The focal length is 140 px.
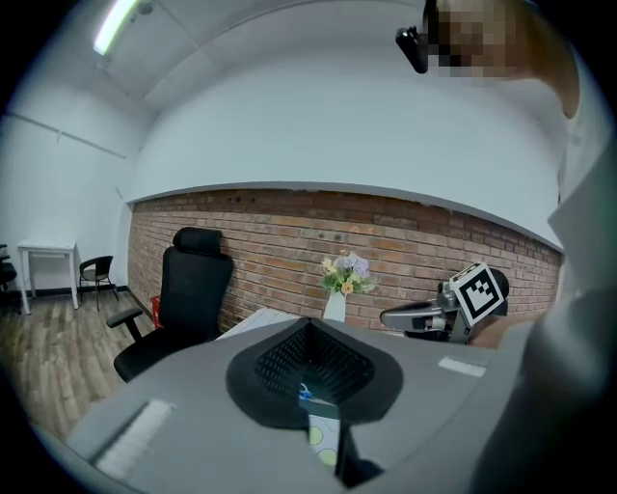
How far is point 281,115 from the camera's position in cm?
68.1

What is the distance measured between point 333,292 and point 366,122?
33.27 inches

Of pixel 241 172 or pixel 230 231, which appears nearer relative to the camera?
pixel 241 172

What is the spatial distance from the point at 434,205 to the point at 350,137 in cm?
55.6

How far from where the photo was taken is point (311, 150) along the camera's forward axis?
62.7cm

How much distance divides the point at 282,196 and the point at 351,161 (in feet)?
1.333

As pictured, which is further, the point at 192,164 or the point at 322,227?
the point at 192,164

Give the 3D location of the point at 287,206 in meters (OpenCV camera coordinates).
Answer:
(-0.113, -0.217, 0.782)

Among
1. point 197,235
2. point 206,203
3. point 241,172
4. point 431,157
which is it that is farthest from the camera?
point 206,203

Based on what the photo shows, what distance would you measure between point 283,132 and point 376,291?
3.165 ft

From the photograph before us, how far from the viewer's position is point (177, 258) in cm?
76.1

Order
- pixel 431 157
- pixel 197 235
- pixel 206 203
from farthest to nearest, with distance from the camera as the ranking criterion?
pixel 206 203 → pixel 197 235 → pixel 431 157

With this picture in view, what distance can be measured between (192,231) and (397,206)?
1217 mm

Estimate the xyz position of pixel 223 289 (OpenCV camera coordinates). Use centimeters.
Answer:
(-51.0, 26.3, 78.2)

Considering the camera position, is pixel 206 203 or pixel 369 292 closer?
pixel 369 292

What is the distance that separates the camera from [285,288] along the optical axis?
2.507 ft

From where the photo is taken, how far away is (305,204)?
76.1 cm

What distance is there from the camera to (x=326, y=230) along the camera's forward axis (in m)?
0.731

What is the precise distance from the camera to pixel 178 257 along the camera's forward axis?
76.5cm

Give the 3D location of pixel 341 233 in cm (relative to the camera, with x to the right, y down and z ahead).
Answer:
(16.7, -6.1, 71.3)

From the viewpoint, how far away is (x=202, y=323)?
0.690 m

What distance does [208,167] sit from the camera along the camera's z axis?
30.57 inches

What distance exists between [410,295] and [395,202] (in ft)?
1.575
